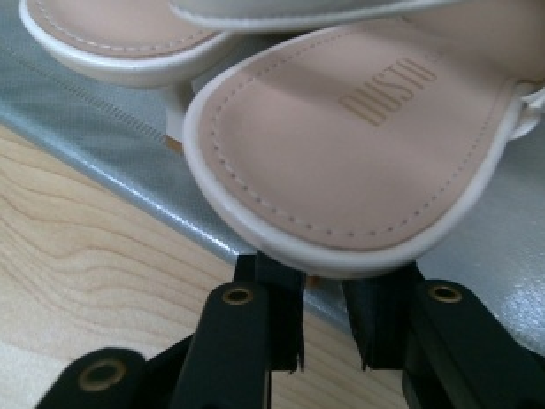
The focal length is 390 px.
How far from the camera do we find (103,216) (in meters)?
0.147

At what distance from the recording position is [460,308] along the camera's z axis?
6.7 cm

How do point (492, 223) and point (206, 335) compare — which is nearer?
point (206, 335)

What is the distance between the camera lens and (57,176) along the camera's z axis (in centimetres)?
15.4

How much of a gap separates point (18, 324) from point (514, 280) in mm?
173

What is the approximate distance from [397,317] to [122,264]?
102mm

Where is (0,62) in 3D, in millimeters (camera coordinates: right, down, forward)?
(-117, -61, 169)

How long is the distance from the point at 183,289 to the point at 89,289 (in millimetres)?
34

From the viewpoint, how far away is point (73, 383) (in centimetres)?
5.6

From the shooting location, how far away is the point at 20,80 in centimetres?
16.6

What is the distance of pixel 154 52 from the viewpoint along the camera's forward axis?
9.4cm

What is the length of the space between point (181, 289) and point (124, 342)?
2.5cm

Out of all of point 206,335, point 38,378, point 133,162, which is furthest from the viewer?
point 133,162

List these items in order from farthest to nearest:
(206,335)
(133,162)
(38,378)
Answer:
(133,162) → (38,378) → (206,335)

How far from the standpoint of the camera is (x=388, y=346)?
0.076 m

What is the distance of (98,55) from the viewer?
91 mm

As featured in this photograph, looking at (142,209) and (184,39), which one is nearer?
(184,39)

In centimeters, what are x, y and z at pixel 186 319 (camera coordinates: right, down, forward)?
(-2.9, 4.0, 13.3)

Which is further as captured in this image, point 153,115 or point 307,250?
point 153,115

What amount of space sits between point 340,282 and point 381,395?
4.2 cm

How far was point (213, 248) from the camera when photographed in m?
0.139

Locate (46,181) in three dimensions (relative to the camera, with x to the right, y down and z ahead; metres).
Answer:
(-0.088, -0.009, 0.153)

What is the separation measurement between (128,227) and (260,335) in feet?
0.323
